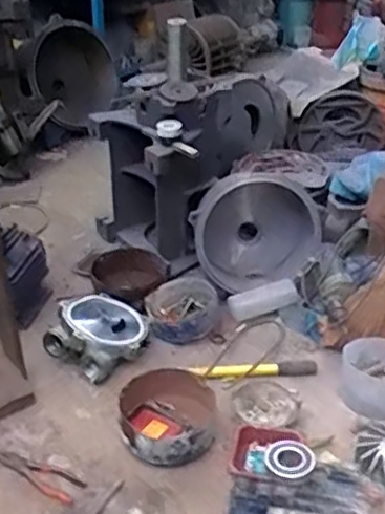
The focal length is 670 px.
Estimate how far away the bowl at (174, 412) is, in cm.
134.0
